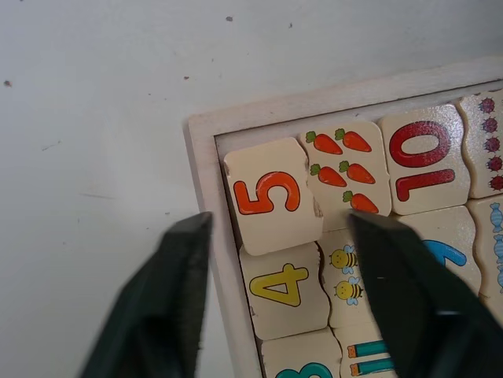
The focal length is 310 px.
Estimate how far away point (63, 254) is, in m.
0.115
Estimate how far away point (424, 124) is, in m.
0.107
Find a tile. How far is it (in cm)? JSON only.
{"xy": [423, 138], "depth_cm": 10.7}
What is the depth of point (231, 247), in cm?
11.2
